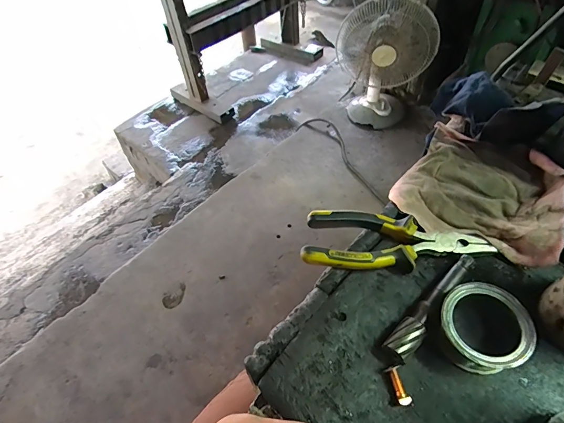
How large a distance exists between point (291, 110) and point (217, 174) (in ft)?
2.450

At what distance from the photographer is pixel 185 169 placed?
2.155 meters

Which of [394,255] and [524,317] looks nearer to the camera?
[524,317]

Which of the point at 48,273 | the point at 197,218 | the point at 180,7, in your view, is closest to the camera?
the point at 197,218

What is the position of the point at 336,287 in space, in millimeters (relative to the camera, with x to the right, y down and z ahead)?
(50, 71, 325)

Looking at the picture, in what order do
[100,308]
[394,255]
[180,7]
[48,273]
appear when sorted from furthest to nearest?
[180,7]
[48,273]
[100,308]
[394,255]

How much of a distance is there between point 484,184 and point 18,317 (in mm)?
1969

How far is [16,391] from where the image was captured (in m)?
1.123

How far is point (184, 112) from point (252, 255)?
160.8cm

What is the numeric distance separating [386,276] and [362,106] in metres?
1.763

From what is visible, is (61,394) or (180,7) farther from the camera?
(180,7)

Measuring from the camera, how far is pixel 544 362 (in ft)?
0.924

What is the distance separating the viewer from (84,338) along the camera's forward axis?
121.5cm

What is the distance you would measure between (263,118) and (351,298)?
228.2 cm

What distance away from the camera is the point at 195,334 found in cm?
120.9

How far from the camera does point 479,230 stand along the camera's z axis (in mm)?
344

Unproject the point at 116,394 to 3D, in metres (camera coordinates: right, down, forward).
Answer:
(-0.516, 0.571, 1.082)

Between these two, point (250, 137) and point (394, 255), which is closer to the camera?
point (394, 255)

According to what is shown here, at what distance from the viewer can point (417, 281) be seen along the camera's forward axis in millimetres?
327

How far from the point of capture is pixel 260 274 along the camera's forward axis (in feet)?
4.412

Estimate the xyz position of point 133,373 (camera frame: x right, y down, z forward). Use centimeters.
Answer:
(-47.8, 52.1, 111.6)

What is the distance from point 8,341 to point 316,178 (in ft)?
5.038

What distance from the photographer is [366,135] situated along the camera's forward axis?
6.064 ft
